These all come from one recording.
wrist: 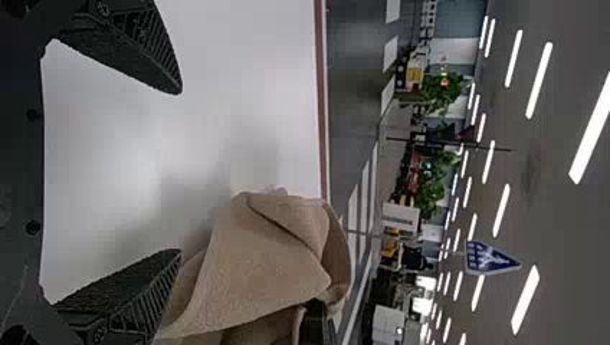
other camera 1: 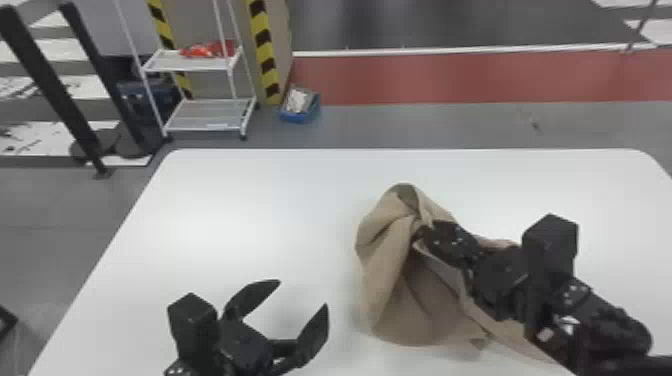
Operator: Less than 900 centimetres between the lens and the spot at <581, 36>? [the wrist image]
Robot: yes
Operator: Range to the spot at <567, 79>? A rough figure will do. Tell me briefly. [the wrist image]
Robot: Looks like 418 centimetres.
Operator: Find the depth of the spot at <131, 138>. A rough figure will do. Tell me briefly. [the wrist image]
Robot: About 27 centimetres from the camera.
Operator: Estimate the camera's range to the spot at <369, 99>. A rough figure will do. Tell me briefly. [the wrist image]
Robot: 540 centimetres or so.
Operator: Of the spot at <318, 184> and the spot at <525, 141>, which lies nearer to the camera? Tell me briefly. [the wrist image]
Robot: The spot at <318, 184>, I think.
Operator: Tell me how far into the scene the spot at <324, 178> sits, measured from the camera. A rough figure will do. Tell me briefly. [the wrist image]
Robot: 351 centimetres from the camera.
